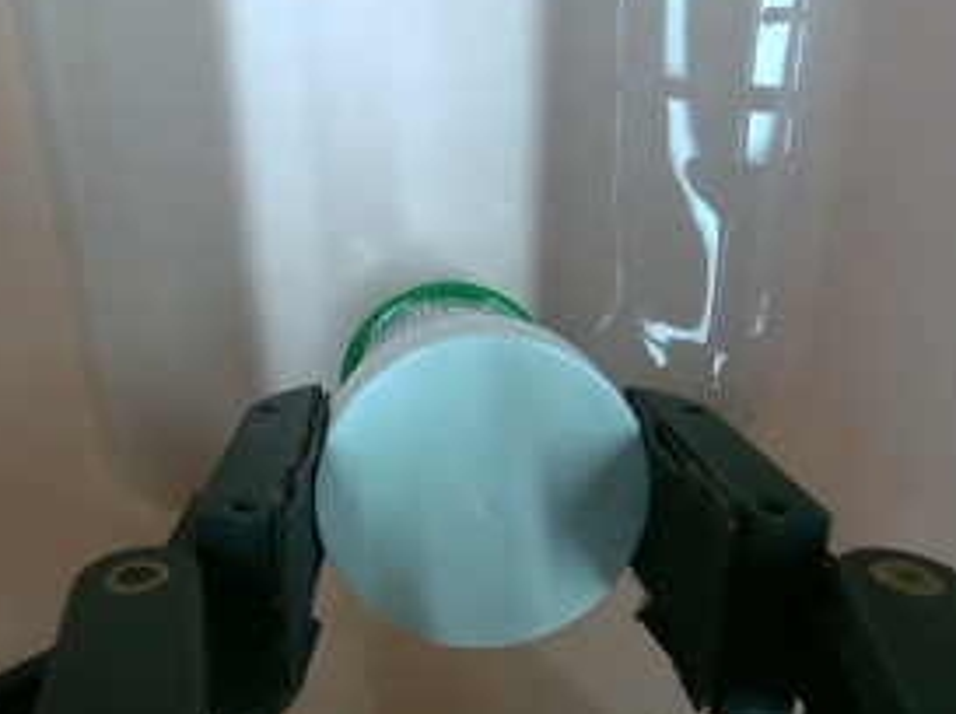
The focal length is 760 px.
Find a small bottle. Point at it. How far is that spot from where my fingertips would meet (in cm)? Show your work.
Where the fingertips would meet: pixel (464, 442), depth ≈ 11.2 cm
Small bottle: pixel (481, 505), depth ≈ 8.1 cm
Ahead = object depth − fingertip depth = 8.1 − 11.2 = -3.1 cm
Right of the fingertips ≈ -0.1 cm
Down from the fingertips ≈ 0.5 cm
Total distance = √(ahead² + right² + down²) = √((-3.1)² + (-0.1)² + 0.5²) = 3.1 cm
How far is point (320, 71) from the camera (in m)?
0.14
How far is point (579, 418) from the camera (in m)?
0.08
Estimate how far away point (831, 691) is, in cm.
6.4
